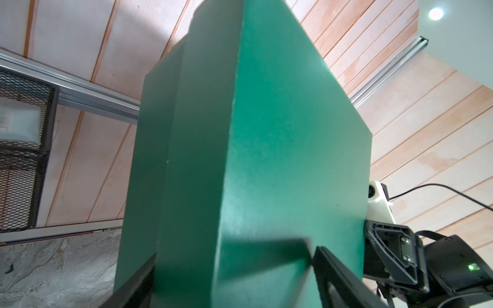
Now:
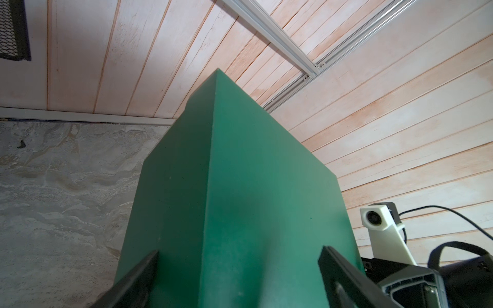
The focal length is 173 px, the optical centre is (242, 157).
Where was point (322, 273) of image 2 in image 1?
on the gripper
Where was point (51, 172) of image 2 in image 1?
[29, 296]
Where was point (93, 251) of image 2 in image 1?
out of view
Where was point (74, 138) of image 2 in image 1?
[62, 253]
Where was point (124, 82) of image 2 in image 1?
[118, 195]
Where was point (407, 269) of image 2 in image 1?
moved
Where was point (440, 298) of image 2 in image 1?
moved
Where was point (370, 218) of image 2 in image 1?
moved
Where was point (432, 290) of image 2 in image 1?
moved
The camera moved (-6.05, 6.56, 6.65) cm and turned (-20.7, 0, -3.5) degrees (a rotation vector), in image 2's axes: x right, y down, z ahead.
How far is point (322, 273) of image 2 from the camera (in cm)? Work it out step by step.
In image 1: it moves with the camera, so can't triangulate
Estimated depth ≈ 9.4 cm
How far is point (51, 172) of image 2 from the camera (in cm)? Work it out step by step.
In image 1: (29, 296)
Lens distortion: small, but non-square pixels can throw off triangulation
Estimated depth ≈ 32.2 cm
